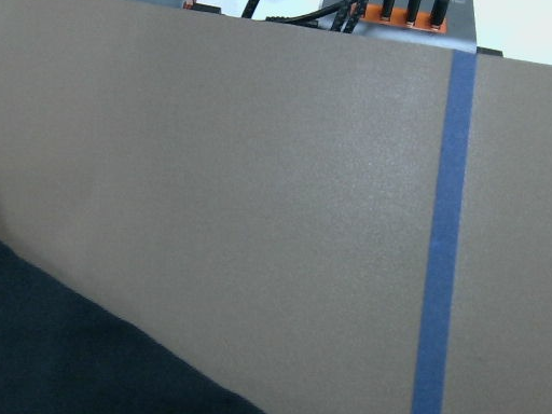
Check the photo: how much farther is the point at (550, 121) than the point at (433, 386), in inches? ~1.4 in.
Check the photo: how much farther is the point at (141, 76) than the point at (284, 327), in inches? ~1.3 in.
Is the point at (240, 295) more than 4 in from where the picture was taken? True or false? True.
Say the depth of the point at (361, 233). Give it in inches. ~7.4 in.
What distance is the point at (426, 261) from the camera at, in inches? ~7.3 in.
What's the length of the vector from the point at (426, 261) to the point at (240, 295), in inches? ~2.7 in.
